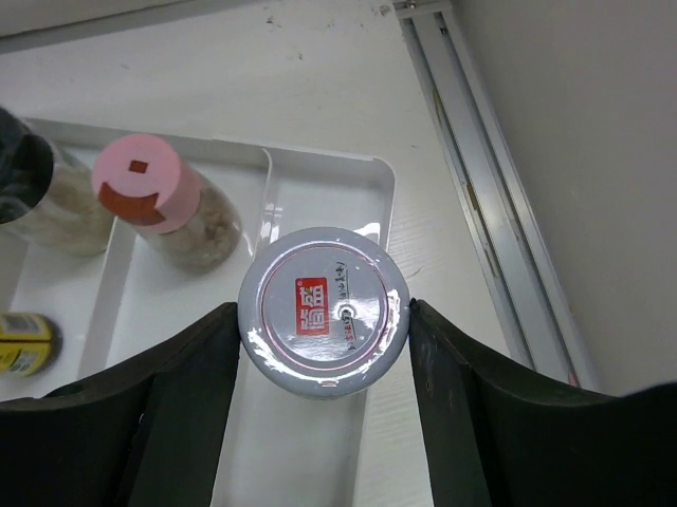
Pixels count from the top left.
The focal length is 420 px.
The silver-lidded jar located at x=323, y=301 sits 14.6 cm from the camera.
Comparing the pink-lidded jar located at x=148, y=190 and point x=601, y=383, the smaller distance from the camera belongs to the pink-lidded jar located at x=148, y=190.
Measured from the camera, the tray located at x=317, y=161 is 30.3 cm away.
